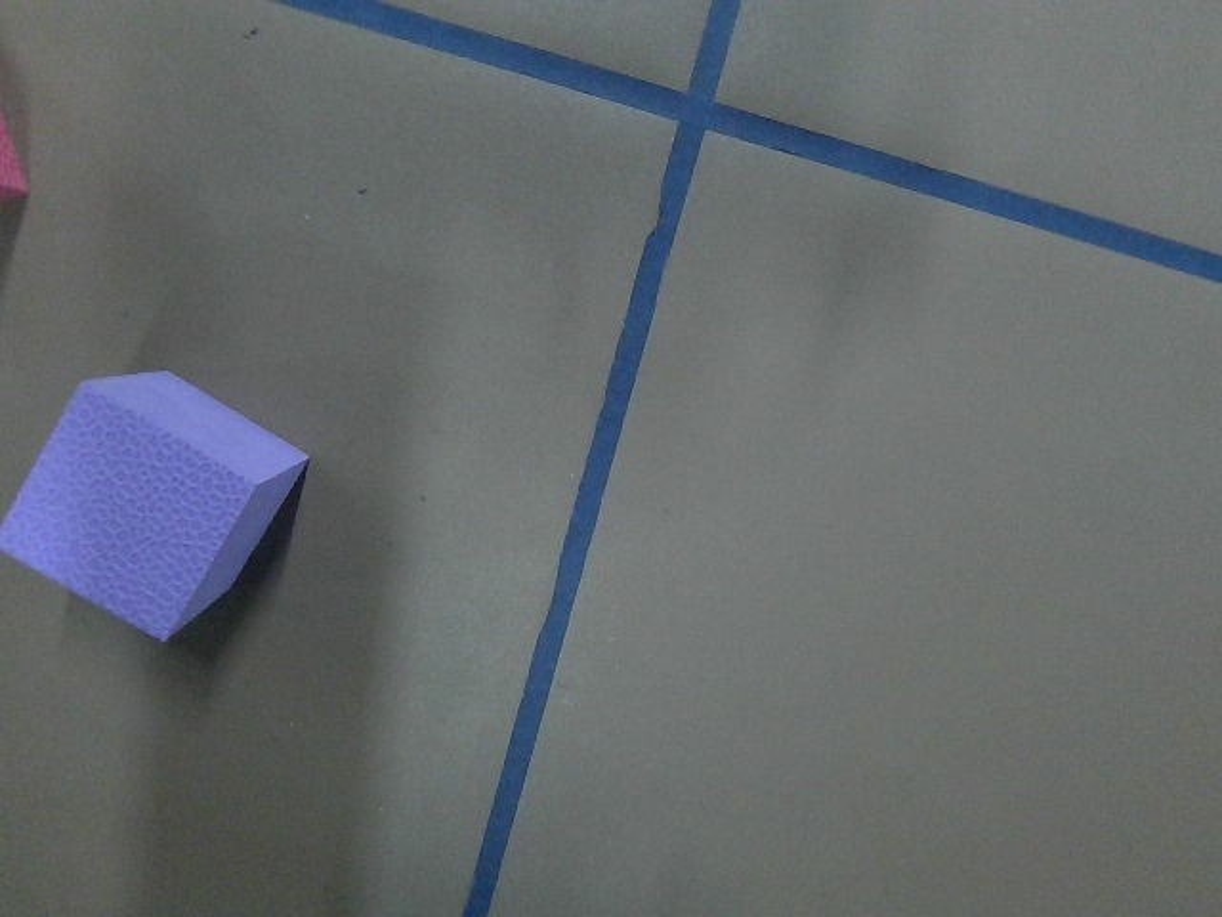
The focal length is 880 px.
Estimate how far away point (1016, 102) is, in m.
0.322
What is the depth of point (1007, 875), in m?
0.369
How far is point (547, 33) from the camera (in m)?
0.311
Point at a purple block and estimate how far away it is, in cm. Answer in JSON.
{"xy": [153, 503], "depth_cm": 27.1}
